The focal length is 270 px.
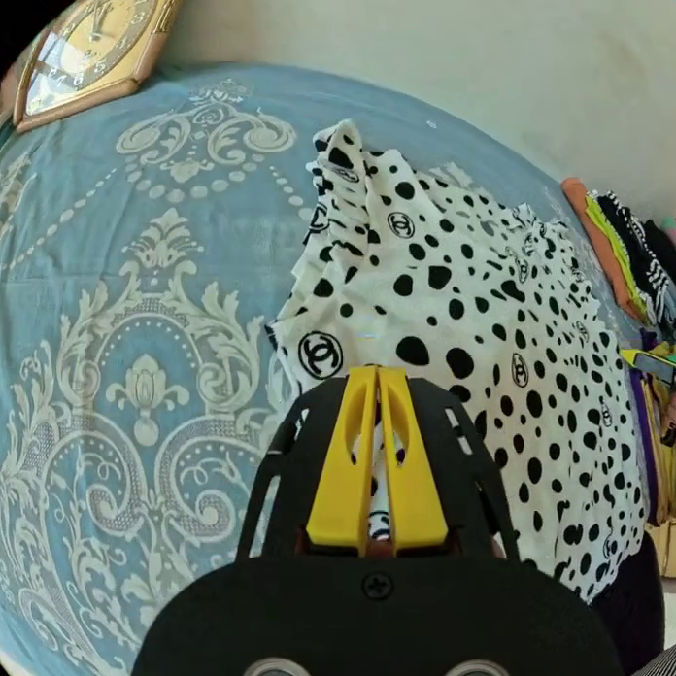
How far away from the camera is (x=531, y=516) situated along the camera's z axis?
0.18m

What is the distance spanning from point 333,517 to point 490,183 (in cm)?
56.5

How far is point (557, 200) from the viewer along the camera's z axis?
552mm

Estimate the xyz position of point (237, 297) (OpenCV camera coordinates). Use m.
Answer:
(-0.080, -0.033, 0.211)

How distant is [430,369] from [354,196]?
0.621ft

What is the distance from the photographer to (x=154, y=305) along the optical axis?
191 millimetres

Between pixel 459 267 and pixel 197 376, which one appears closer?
pixel 197 376

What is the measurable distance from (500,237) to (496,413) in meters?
0.28

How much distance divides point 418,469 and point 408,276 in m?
0.21

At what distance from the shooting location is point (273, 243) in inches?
9.39

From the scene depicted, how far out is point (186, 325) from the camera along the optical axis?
0.629ft

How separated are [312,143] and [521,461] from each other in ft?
1.46

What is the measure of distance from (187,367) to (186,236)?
121mm

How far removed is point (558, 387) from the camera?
0.26 m

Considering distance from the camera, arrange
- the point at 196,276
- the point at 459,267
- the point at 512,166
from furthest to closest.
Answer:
1. the point at 512,166
2. the point at 459,267
3. the point at 196,276

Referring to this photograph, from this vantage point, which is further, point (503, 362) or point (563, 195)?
point (563, 195)

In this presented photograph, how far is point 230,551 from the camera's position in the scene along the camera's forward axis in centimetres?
13.8

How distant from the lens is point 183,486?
0.487ft

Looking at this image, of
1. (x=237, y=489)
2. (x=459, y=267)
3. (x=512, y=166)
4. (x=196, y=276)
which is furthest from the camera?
(x=512, y=166)

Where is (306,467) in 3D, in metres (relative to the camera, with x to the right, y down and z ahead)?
(-0.010, 0.037, 0.074)

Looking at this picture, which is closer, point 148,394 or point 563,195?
point 148,394

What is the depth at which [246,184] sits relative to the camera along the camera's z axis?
0.26m

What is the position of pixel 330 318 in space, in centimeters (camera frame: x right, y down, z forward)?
(-0.6, -1.6, 21.4)
